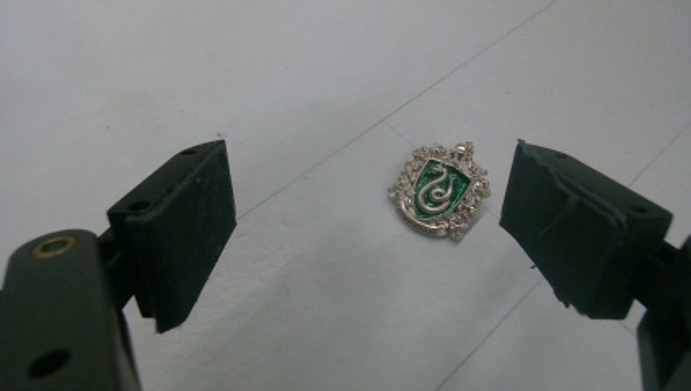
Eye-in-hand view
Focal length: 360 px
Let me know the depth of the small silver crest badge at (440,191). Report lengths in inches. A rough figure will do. 5 inches
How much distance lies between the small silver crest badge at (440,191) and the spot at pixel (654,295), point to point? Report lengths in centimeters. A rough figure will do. 8 centimeters
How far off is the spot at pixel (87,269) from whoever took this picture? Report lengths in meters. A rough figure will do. 0.06 meters
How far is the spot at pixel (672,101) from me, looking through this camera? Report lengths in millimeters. 165 millimeters
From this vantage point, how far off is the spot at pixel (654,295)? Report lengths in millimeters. 62 millimeters
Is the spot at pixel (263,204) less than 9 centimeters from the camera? no
